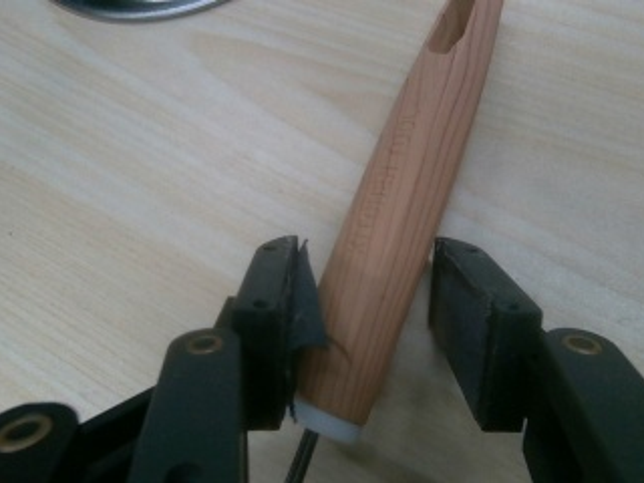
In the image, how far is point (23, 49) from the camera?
6.46 inches

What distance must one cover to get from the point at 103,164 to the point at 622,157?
0.158 metres

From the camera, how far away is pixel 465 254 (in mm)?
89

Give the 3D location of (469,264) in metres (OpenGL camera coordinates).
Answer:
(0.029, -0.004, -0.084)

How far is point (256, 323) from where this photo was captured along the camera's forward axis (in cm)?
7.1

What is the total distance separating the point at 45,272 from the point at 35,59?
0.082 meters

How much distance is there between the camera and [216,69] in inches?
5.79

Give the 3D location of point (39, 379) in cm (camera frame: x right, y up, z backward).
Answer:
(-8.6, -4.2, -13.3)

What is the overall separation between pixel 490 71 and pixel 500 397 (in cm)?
9.8

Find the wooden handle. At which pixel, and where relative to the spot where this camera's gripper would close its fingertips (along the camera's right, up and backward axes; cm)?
(403, 190), offset (0.7, 1.7, 2.1)

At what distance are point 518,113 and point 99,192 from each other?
0.133 metres

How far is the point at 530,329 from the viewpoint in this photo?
0.069 metres

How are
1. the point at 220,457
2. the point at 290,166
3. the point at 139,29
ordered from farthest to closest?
1. the point at 139,29
2. the point at 290,166
3. the point at 220,457

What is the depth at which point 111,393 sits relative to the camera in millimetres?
128

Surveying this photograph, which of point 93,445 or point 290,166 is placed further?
point 290,166

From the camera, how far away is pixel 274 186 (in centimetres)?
13.4

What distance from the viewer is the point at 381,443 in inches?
4.43

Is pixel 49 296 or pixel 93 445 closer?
pixel 93 445
